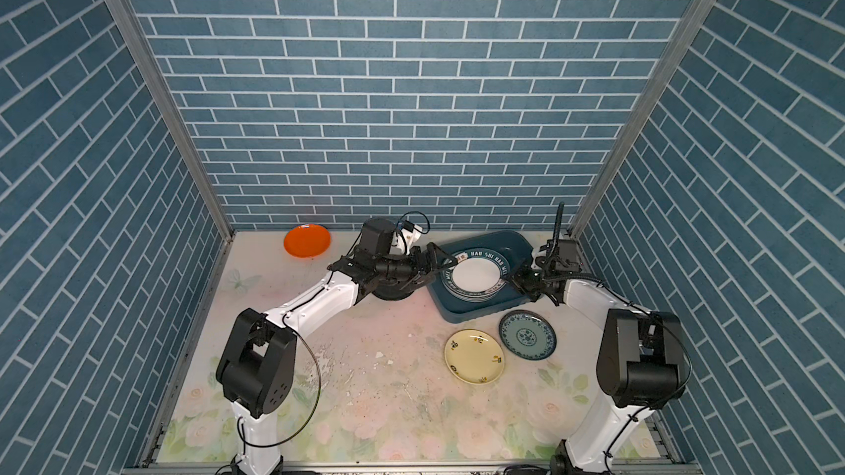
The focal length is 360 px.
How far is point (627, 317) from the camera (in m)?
0.528
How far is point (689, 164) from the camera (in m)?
0.808
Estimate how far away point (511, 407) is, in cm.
87.0
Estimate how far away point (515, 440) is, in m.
0.822
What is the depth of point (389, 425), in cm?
83.9
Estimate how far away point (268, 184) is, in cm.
114.5
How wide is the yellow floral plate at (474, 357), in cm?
15.7
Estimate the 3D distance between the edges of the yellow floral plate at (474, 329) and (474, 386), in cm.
15.1
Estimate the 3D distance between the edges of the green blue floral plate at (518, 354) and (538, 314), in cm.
13.5
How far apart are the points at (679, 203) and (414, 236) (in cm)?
61.3
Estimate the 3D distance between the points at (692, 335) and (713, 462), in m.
0.256
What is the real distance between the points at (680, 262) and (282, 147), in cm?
104.7
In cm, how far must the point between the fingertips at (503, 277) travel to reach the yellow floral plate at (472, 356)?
23.4
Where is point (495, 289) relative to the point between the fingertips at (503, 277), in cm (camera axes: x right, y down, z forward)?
-3.1, 3.2, -2.6
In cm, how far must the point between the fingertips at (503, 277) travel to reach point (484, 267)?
9.9
